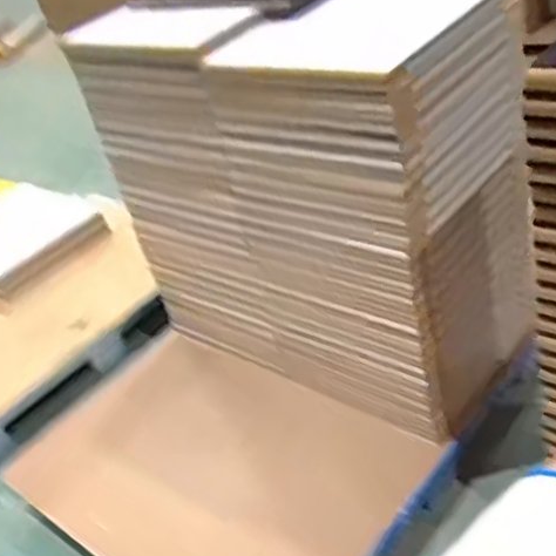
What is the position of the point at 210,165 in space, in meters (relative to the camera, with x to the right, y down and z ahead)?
(-0.155, -0.258, 1.770)

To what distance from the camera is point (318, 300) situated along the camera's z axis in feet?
5.857

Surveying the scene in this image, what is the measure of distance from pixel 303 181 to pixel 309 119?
0.160m

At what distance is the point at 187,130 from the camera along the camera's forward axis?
1761mm

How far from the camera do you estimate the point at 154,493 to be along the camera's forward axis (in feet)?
6.084

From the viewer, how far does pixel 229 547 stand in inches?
67.97

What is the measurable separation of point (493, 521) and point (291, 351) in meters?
1.705

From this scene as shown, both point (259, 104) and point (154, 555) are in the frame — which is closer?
point (259, 104)

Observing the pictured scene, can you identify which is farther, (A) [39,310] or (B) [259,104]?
(A) [39,310]

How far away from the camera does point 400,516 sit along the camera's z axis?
1648mm

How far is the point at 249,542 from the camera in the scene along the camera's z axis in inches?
68.45

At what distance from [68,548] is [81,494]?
0.216 metres

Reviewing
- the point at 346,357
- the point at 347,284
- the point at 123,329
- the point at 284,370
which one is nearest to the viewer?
the point at 347,284

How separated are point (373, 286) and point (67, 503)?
919 millimetres

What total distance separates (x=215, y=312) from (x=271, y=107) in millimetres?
793

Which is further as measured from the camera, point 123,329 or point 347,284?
point 123,329

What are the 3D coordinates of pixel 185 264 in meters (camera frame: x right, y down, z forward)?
(-0.251, -0.037, 2.112)

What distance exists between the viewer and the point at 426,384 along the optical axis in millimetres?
1677

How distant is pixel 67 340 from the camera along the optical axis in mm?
2698

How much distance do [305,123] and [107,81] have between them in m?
0.596

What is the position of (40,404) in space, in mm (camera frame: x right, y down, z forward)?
(-746, 396, 2461)

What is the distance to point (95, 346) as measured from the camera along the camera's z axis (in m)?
2.550

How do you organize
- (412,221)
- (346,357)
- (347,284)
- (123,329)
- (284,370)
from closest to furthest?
(412,221) → (347,284) → (346,357) → (284,370) → (123,329)
